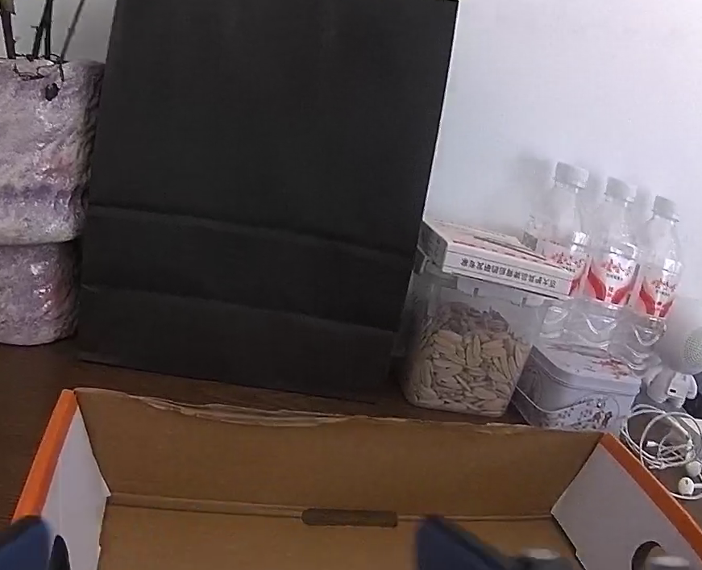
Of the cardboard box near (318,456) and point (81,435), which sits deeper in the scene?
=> cardboard box near (318,456)
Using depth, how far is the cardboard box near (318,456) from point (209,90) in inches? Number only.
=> 10.6
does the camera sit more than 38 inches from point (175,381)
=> nope
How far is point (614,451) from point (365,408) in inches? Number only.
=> 8.1
